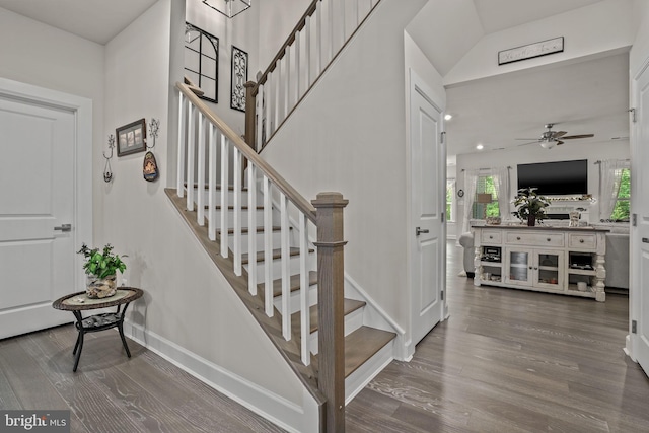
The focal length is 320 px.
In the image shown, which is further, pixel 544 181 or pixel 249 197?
pixel 544 181

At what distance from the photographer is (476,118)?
19.1ft

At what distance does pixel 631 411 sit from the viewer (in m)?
1.75

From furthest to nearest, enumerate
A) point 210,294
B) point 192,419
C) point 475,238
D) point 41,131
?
point 475,238 > point 41,131 > point 210,294 > point 192,419

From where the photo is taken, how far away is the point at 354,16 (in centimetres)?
336

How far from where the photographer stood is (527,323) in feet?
10.1

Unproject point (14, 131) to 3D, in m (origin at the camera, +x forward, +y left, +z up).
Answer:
(2.74, 2.65, 0.73)

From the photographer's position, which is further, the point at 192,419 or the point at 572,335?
the point at 572,335

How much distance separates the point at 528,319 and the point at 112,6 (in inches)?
184

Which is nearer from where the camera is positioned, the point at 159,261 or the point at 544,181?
the point at 159,261

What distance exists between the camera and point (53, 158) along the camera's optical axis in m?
2.96

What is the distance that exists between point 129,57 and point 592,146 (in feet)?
31.8

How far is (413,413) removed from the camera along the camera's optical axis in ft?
5.70

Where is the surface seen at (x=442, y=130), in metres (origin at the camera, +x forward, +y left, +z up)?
(3.18, -1.17, 0.85)

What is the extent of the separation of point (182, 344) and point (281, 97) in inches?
103

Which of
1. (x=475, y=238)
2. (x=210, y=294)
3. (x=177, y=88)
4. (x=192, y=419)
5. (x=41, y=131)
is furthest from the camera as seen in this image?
(x=475, y=238)

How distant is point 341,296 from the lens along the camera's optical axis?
5.00ft

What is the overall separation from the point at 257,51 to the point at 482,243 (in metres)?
4.18

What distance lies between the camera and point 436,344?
8.61ft

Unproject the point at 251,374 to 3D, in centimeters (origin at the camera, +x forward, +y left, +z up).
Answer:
(179, 40, -88)

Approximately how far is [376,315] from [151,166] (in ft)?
6.83

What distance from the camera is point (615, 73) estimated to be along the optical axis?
3865 mm

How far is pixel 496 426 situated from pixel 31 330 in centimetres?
363
